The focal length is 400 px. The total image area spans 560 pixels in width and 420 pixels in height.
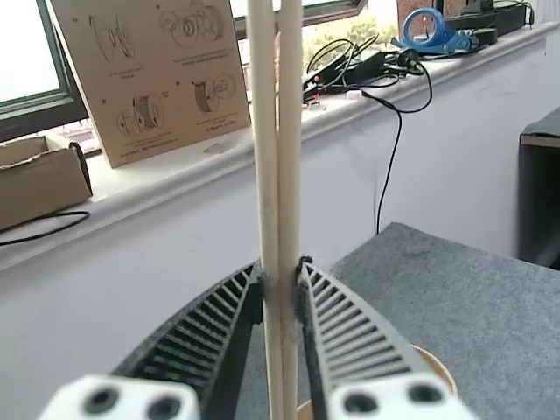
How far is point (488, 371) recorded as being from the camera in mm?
441

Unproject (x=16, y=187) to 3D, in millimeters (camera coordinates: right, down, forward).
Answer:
(-209, -14, 325)

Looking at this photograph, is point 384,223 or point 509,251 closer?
point 384,223

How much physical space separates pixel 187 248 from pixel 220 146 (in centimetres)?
12.7

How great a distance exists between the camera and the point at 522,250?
1.087 metres

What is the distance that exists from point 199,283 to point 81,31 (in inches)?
11.64

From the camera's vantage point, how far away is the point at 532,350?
45.2 cm

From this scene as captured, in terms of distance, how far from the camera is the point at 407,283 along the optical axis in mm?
578

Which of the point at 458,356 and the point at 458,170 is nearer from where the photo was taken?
the point at 458,356

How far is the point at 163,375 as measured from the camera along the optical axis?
8.5cm

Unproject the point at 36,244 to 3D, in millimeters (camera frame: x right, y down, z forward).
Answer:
(-210, 35, 355)

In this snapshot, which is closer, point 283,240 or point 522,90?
point 283,240

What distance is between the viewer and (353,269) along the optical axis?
0.616 meters

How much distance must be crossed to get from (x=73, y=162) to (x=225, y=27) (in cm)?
22.5

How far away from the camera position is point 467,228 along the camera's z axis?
875 millimetres

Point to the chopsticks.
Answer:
[272, 133]

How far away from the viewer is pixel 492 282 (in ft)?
1.838

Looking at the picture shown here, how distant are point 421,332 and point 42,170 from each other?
17.73 inches

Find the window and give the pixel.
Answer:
[26, 45]
